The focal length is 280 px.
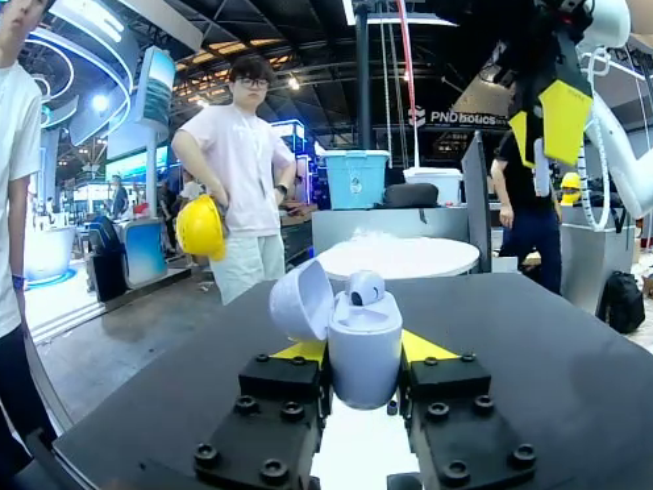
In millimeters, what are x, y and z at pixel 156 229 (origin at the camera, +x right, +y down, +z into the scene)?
(-2092, -147, 2921)

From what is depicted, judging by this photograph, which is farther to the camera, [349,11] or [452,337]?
[349,11]

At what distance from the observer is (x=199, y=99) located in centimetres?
491.4

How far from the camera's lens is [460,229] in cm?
128.6

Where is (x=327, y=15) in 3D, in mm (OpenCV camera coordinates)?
(-139, -3716, 3384)

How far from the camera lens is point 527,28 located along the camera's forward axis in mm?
93

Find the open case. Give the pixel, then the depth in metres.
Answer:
(364, 348), 0.081 metres

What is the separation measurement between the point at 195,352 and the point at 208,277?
3319mm

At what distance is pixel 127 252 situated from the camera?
7.925 feet

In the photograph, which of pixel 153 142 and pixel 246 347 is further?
pixel 153 142

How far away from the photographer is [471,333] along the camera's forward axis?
0.346 m

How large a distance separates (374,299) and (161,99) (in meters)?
3.676

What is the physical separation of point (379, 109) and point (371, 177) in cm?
394.8

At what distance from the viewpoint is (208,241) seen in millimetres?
870

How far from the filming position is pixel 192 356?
0.336 metres

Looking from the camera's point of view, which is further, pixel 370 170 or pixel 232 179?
pixel 370 170

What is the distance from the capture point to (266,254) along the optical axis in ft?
3.581

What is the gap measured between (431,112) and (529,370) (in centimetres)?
565.1
